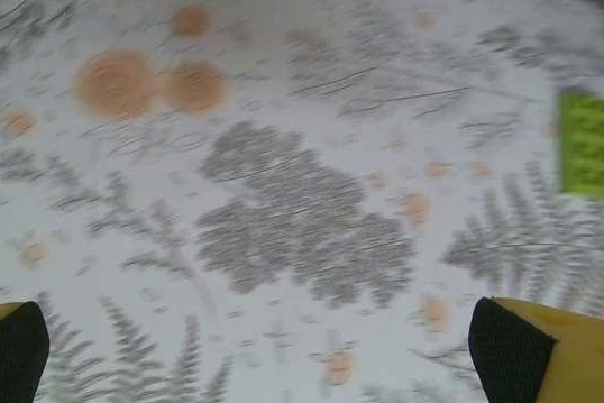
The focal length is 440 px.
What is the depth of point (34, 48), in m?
0.23
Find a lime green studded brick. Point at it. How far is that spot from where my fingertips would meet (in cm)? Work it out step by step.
Where the fingertips would meet: pixel (257, 321), depth ≈ 9.4 cm
Lime green studded brick: pixel (579, 110), depth ≈ 27.1 cm
Ahead = object depth - fingertip depth = 27.1 - 9.4 = 17.7 cm
Right of the fingertips ≈ 20.6 cm
Down from the fingertips ≈ -6.6 cm
Total distance = √(ahead² + right² + down²) = √(17.7² + 20.6² + (-6.6)²) = 28.0 cm
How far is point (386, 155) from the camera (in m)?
0.25
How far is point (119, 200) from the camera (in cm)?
22.2
